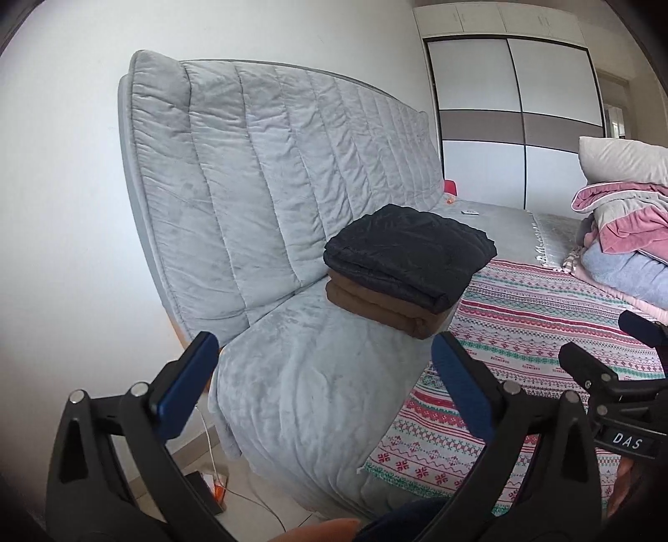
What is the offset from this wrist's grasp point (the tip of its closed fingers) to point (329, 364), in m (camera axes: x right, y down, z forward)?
(0.006, 0.136, 0.288)

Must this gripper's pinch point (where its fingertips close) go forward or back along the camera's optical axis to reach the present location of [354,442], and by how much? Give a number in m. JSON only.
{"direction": "forward", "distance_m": 0.147}

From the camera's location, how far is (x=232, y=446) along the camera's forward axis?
0.410m

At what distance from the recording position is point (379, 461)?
246 mm

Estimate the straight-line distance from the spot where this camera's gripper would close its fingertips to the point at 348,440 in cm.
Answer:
25.1

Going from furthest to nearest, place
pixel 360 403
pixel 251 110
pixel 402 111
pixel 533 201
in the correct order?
1. pixel 533 201
2. pixel 402 111
3. pixel 251 110
4. pixel 360 403

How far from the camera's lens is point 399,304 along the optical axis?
48.2 cm

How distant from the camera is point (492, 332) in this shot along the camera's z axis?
17.13 inches

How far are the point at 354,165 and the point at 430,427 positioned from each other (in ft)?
2.453

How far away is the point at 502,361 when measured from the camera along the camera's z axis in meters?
0.359

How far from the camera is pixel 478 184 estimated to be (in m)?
2.047

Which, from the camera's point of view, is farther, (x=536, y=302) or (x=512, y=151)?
(x=512, y=151)

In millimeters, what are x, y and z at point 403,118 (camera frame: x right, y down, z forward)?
(422, -798, 1186)

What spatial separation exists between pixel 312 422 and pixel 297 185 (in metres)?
0.500

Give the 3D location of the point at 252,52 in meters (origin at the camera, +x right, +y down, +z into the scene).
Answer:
(-0.202, -0.582, 0.501)

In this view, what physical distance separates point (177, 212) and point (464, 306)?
0.619 meters

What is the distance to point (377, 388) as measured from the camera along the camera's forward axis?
0.358 meters

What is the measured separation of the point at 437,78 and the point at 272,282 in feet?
8.533

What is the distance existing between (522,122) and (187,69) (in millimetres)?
2495

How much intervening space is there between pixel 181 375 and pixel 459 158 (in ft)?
8.706

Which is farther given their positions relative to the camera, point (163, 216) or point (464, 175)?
point (464, 175)

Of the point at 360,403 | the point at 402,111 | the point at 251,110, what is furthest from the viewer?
the point at 402,111

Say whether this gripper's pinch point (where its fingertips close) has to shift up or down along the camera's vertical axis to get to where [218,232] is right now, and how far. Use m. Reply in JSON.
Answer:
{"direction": "up", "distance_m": 0.093}

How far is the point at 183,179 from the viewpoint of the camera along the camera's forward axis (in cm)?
37.9

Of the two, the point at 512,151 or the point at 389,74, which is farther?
the point at 512,151

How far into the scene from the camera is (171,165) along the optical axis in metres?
0.359

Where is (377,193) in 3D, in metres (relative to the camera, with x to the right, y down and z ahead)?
(0.184, -0.256, 0.884)
